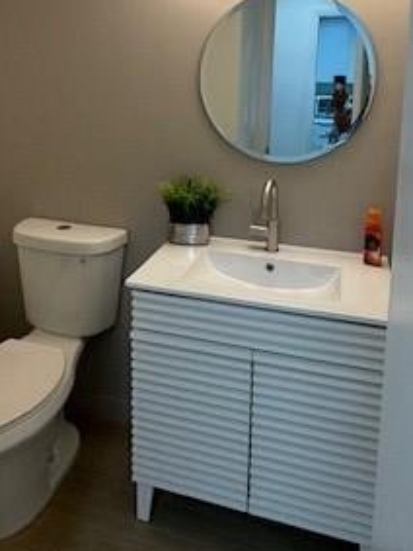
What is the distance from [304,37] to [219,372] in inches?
43.9

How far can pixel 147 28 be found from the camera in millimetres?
1797

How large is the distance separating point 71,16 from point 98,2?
5.0 inches

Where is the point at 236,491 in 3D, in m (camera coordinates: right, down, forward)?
(0.08, 0.60, 1.78)

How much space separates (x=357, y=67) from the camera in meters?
1.68

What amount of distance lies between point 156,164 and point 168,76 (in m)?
0.34

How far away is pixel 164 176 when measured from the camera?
1.99 meters

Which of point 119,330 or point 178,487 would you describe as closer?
point 178,487

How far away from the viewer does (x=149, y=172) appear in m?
1.99

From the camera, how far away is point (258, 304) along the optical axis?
5.10 feet

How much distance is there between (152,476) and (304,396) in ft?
1.91

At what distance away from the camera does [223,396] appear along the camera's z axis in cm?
169

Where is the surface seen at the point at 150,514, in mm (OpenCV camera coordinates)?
(-188, 735, 1980)

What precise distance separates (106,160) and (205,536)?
1298mm

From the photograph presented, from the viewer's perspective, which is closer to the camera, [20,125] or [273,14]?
[273,14]

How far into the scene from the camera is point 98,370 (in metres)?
2.35

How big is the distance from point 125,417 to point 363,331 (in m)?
1.24

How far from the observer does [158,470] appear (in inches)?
72.6

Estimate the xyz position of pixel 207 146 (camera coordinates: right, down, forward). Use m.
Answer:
(0.00, -0.49, 1.91)

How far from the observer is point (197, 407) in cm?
173
